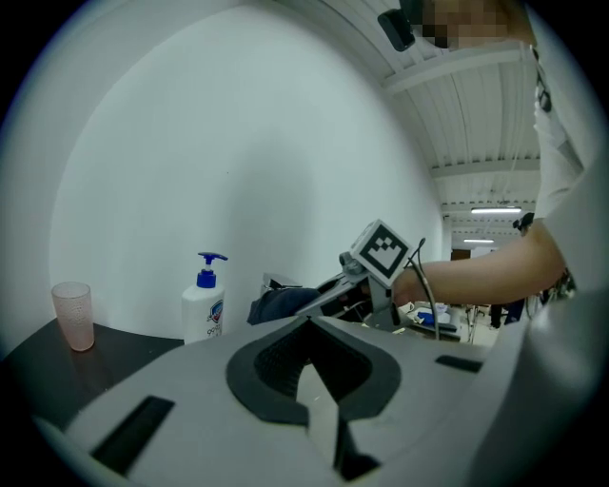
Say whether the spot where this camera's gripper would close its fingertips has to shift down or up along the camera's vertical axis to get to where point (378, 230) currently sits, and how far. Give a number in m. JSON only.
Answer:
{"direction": "up", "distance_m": 0.070}

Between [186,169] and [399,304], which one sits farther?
[186,169]

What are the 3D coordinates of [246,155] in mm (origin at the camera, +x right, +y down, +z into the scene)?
(-143, -216, 306)

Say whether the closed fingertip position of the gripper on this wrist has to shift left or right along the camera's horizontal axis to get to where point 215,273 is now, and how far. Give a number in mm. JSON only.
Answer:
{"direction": "left", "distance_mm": 204}

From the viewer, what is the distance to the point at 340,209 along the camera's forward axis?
48.9cm

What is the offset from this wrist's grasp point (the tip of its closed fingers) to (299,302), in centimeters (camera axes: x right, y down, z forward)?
(-1.7, 3.2, 8.6)

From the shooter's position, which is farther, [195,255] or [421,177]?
[421,177]

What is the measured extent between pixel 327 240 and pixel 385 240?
29.3cm

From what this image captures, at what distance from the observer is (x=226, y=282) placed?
0.29 m

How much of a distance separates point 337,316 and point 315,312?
0.03 m

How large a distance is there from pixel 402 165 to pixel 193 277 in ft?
4.45

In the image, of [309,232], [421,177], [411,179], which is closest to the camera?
[309,232]

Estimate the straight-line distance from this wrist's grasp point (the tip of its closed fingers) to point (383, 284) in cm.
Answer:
10.1

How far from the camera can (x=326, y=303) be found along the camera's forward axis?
0.584ft

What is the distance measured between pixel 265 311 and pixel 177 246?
229 mm

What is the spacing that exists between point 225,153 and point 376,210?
0.64 meters

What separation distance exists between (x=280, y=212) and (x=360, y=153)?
49.6cm

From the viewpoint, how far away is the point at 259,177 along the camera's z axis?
32.8 centimetres

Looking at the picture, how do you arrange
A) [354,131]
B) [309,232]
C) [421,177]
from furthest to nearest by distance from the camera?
1. [421,177]
2. [354,131]
3. [309,232]

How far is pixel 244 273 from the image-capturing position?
317 mm

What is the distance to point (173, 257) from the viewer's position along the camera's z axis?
9.05 inches

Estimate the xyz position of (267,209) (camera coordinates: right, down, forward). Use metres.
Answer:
(-0.093, -0.084, 0.345)

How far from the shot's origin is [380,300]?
0.16 meters

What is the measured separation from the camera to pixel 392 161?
0.79 m

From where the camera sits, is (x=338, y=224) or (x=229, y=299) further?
(x=338, y=224)

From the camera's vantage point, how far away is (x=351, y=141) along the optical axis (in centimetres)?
53.3

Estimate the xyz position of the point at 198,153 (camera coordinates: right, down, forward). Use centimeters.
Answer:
(-23.5, -19.8, 24.3)
